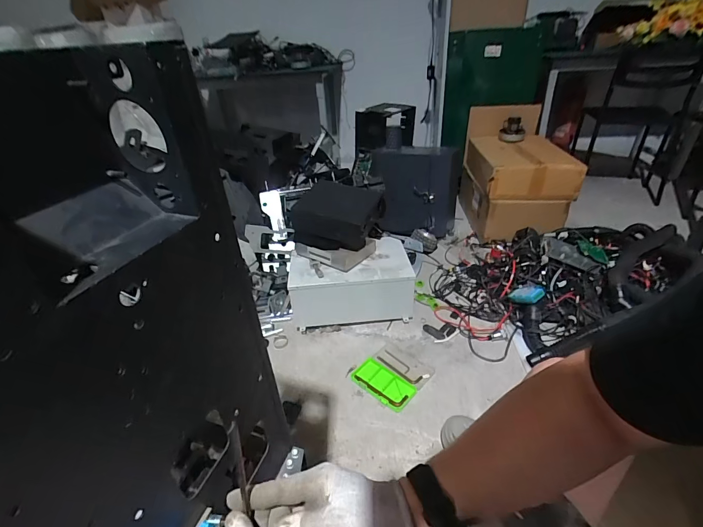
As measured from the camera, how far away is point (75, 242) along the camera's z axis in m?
0.233

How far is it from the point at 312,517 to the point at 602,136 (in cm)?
274.9

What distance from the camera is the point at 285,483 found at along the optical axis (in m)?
0.329

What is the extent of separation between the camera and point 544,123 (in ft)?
7.121

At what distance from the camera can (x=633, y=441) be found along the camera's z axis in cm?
33.9

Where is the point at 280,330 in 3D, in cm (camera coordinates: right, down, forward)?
(-26.1, 24.5, 129.8)

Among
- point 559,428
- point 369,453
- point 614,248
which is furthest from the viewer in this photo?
point 614,248

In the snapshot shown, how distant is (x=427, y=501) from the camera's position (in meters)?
0.335

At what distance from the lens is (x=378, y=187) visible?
1575 millimetres

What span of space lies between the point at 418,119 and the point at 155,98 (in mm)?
2436

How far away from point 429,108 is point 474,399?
201.7 cm

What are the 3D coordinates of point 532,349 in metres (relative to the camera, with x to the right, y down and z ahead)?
(0.577, 0.275, 1.132)

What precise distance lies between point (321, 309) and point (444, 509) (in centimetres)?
92.4

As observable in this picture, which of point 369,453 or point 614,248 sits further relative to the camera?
point 614,248

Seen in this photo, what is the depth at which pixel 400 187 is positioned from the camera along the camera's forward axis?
1.624m

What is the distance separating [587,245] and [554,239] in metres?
0.113

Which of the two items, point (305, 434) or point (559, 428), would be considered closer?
point (559, 428)

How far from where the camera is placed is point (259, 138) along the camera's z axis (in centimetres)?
160.6

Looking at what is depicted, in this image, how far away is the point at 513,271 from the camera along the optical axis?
137.0 centimetres

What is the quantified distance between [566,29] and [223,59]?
2065 mm

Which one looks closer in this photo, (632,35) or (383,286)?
(383,286)

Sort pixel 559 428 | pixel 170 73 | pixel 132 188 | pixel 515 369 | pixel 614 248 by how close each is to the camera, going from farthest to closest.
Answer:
pixel 614 248, pixel 515 369, pixel 559 428, pixel 132 188, pixel 170 73

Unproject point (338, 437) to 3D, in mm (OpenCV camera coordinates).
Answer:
(-35, 468, 955)
